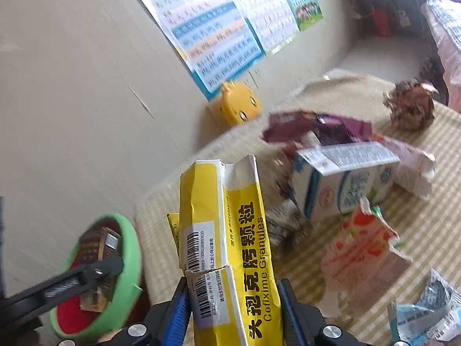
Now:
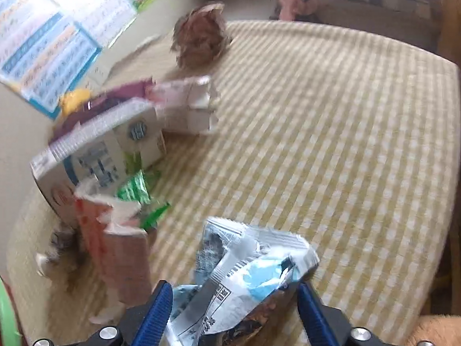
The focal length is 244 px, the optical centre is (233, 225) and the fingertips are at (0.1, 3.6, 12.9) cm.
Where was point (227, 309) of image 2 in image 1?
[450, 329]
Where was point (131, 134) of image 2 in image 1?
[382, 175]
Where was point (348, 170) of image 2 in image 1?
out of view
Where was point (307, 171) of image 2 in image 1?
out of view
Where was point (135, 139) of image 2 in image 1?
[382, 180]
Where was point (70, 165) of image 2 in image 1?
[345, 177]
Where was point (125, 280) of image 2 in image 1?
[369, 289]
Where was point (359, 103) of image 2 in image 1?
out of view
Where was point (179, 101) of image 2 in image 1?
[414, 165]
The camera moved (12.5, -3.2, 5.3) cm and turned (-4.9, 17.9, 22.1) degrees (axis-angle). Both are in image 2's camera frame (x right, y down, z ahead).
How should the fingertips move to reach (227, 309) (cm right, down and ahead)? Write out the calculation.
In image 1: (450, 329)
Lens distortion: too large to triangulate
Estimated depth ≈ 10.0 cm
Right of the camera ≈ -0.3 cm
Down from the camera ≈ 3.6 cm
From the fingertips = (right, down, depth) - fingertips = (-0.3, 3.6, 10.0) - (0.1, 3.6, 12.9) = (-0.4, 0.0, -2.9) cm
Would the fingertips close on that exact spot? maybe
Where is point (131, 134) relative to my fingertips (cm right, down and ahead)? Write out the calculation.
In image 1: (382, 175)
Lens distortion: too large to triangulate
Estimated depth ≈ 16.9 cm
Right of the camera ≈ -8.0 cm
Down from the camera ≈ -7.1 cm
From the fingertips = (right, down, depth) - fingertips = (-8.0, -7.1, 16.9) - (0.1, 3.6, 12.9) = (-8.1, -10.7, 4.0) cm
Would the fingertips close on that exact spot? no
